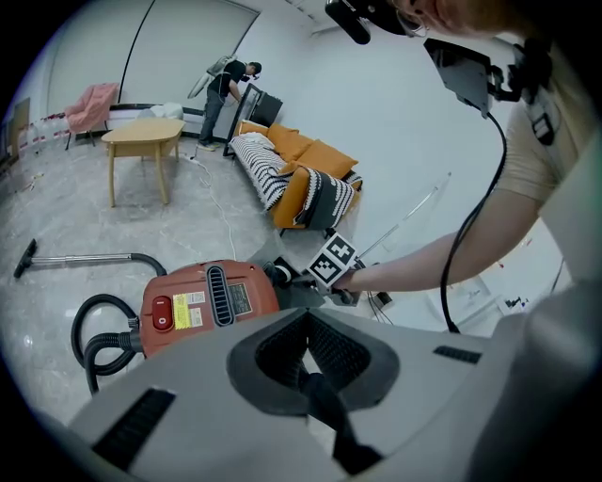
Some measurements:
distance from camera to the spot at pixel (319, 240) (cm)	134.7
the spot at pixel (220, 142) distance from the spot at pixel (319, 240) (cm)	255.4
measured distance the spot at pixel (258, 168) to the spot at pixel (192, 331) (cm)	110.9
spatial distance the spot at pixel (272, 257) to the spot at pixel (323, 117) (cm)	182.0
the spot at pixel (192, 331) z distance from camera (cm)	16.6
